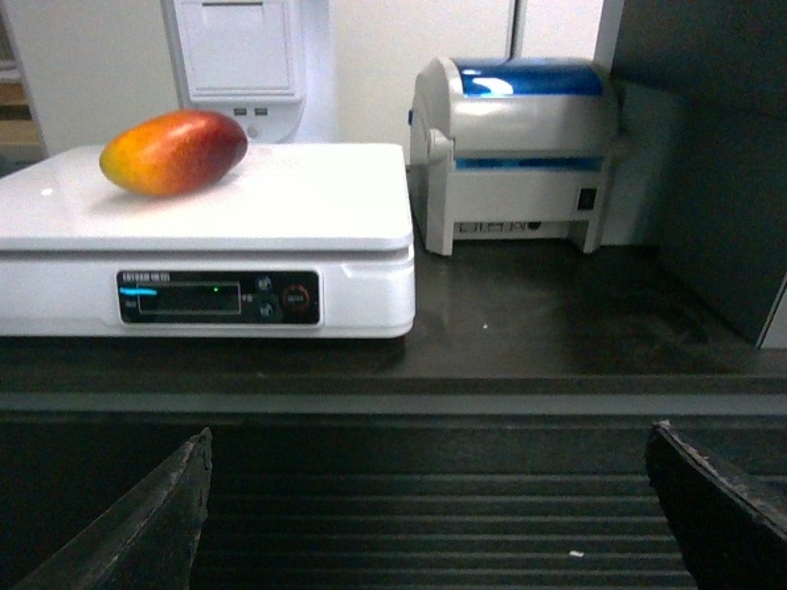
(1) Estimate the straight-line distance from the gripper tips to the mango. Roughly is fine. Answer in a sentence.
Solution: The mango lies roughly 35 centimeters from the fingertips.
